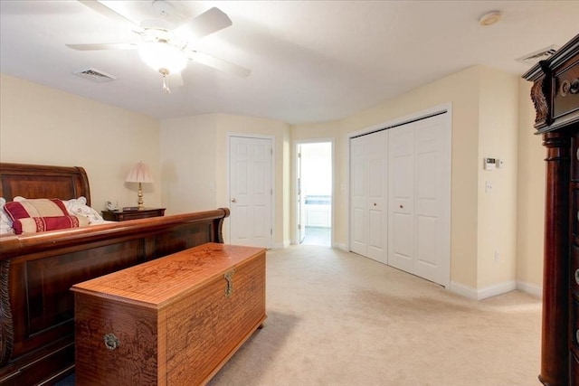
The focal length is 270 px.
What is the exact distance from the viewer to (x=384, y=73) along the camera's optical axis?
2.89 metres

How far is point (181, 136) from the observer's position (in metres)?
4.73

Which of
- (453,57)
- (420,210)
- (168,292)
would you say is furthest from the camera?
(420,210)

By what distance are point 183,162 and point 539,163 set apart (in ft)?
15.8

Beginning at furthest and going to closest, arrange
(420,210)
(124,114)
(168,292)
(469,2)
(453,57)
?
(124,114)
(420,210)
(453,57)
(469,2)
(168,292)

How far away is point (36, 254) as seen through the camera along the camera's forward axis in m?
1.38

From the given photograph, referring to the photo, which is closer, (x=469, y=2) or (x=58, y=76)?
(x=469, y=2)

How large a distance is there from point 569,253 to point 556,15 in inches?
77.5

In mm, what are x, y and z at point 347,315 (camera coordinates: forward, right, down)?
(2408, 513, 1081)

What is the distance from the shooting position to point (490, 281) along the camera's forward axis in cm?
284

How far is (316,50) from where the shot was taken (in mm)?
2381

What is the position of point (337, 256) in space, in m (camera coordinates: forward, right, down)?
(4.45, 0.79, 1.03)

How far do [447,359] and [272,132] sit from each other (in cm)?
406

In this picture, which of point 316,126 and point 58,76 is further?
point 316,126

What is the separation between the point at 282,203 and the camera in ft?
16.5

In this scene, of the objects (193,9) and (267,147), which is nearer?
(193,9)

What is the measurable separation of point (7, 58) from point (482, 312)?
16.2ft

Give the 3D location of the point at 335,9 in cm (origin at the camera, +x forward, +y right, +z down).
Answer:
(184, 31, -123)

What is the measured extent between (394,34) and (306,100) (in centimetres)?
176

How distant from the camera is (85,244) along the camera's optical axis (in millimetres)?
1590

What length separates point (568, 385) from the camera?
977mm

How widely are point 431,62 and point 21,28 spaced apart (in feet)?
11.3

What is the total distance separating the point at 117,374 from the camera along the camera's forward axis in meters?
1.29
